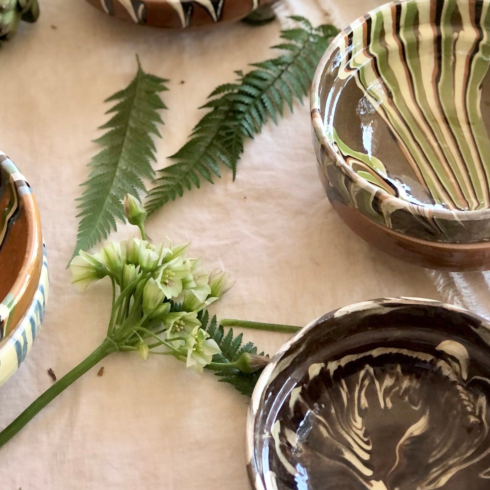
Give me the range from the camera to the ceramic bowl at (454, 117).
72.5 cm
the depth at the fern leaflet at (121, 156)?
73.6 cm
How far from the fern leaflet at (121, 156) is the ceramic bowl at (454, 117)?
17.8 cm
